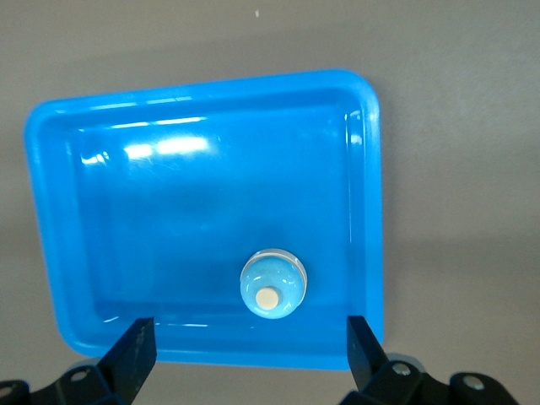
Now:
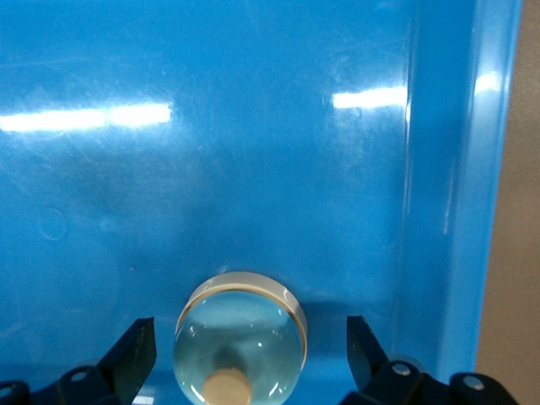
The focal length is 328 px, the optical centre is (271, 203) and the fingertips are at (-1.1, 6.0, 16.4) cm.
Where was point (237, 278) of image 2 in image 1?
[271, 251]
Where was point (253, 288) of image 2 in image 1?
[279, 255]
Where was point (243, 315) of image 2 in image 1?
[274, 266]
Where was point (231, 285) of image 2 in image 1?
[268, 254]
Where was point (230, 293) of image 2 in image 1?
[268, 257]
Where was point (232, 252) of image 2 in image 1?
[267, 239]
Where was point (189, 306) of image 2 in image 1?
[248, 264]
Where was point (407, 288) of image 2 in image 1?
[352, 254]
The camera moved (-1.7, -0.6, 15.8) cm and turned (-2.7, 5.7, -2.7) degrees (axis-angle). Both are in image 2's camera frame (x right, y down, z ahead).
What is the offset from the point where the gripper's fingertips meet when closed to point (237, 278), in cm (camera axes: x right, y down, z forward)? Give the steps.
Match in image 1: (271, 251)
Lens distortion: small
Corrected for the turn = (271, 251) rotated by (2.7, -5.7, 2.7) degrees = (236, 235)
Shift in y = 235 − 278 = -43 px
Pixels from centre = 235 − 203 = 32 px
Depth = (focal length × move down − pixels from centre × move ahead) ÷ shift = (328 × (-0.6) − 32 × 15.8) ÷ (-43) = (-196.8 − 505.6) ÷ (-43) = -702.4 ÷ (-43) = 16.3 cm
Right of the camera = (x − centre x) × depth ÷ focal length = (237 − 271) × 16.3 ÷ 328 = -1.7 cm
Down from the camera = (y − centre y) × depth ÷ focal length = (278 − 203) × 16.3 ÷ 328 = 3.7 cm
Offset = (right, down, depth) − fingertips = (-1.7, 3.7, 16.3) − (-1.1, 6.0, 16.4) = (-0.6, -2.3, -0.1) cm
Would closing now pinch that exact spot? no
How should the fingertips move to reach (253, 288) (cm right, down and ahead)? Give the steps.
Match in image 1: (279, 255)
Lens distortion: small
Corrected for the turn = (279, 255) rotated by (2.7, -5.7, 2.7) degrees = (244, 239)
Shift in y = 239 − 288 = -49 px
Pixels from centre = 239 − 203 = 36 px
Depth = (focal length × move down − pixels from centre × move ahead) ÷ shift = (328 × (-0.6) − 36 × 15.8) ÷ (-49) = (-196.8 − 568.8) ÷ (-49) = -765.6 ÷ (-49) = 15.6 cm
Right of the camera = (x − centre x) × depth ÷ focal length = (253 − 271) × 15.6 ÷ 328 = -0.9 cm
Down from the camera = (y − centre y) × depth ÷ focal length = (288 − 203) × 15.6 ÷ 328 = 4.0 cm
Offset = (right, down, depth) − fingertips = (-0.9, 4.0, 15.6) − (-1.1, 6.0, 16.4) = (0.2, -2.0, -0.8) cm
Would closing now pinch that exact spot? no
